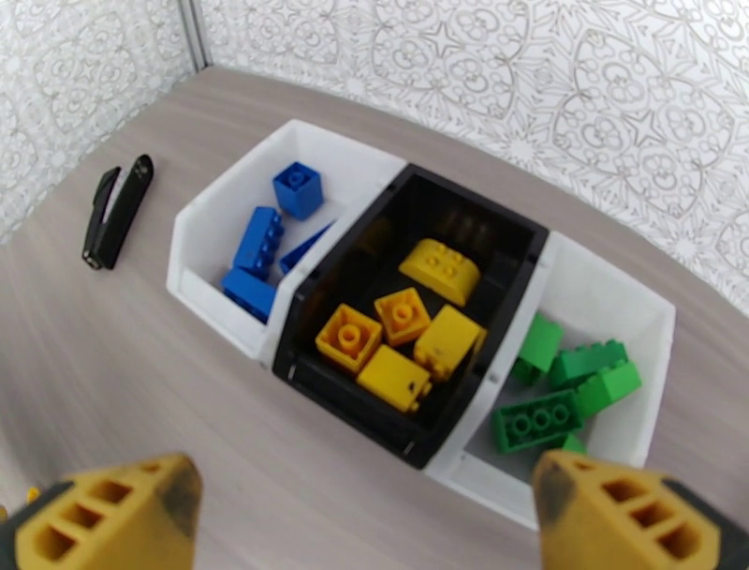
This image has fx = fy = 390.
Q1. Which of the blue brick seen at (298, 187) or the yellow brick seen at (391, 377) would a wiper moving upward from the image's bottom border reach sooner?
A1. The yellow brick.

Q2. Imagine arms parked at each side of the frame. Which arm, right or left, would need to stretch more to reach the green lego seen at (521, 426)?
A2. Left.

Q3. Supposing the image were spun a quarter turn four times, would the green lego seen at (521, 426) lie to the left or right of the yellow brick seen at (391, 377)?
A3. Right.

